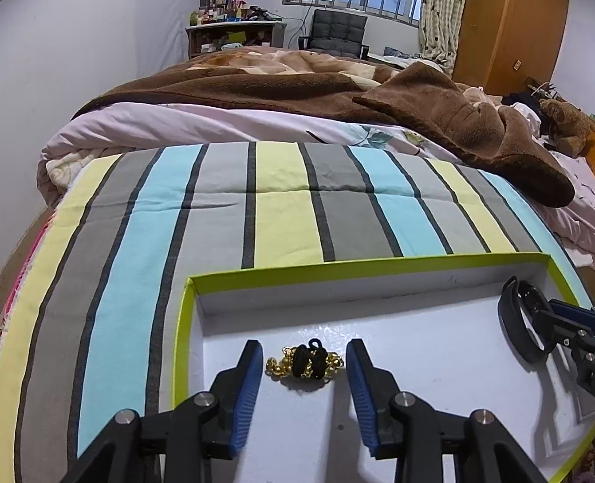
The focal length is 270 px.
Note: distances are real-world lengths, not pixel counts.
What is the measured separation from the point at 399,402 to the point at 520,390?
0.13m

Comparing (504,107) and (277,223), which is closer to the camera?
(277,223)

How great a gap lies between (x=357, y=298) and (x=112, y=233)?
18.3 centimetres

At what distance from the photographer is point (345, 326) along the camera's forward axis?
14.1 centimetres

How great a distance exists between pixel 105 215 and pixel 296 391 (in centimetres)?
20.3

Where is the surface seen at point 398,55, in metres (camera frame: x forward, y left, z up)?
(1.914, -0.872, 1.715)

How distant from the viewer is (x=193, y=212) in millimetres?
198

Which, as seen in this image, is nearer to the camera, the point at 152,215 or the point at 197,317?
the point at 197,317

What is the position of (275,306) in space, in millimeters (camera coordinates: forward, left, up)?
(139, 12, -34)

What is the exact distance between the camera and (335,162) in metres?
0.26

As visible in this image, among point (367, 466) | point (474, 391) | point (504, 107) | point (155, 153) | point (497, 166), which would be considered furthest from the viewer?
point (504, 107)

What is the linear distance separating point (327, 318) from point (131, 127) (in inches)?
18.44

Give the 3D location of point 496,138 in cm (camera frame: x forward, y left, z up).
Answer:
(43.5, -41.4, 23.5)

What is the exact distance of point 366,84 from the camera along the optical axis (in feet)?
2.02

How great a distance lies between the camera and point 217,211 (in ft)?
0.66

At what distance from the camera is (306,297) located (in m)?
0.14

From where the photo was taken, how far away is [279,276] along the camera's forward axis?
0.422ft

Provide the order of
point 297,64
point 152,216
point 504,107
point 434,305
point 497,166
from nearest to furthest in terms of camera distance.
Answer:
1. point 434,305
2. point 152,216
3. point 497,166
4. point 504,107
5. point 297,64

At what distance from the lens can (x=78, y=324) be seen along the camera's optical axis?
0.406 ft

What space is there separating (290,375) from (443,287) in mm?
111

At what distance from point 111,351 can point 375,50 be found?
2671 millimetres

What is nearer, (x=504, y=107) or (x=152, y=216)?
(x=152, y=216)

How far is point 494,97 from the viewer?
1.27 metres
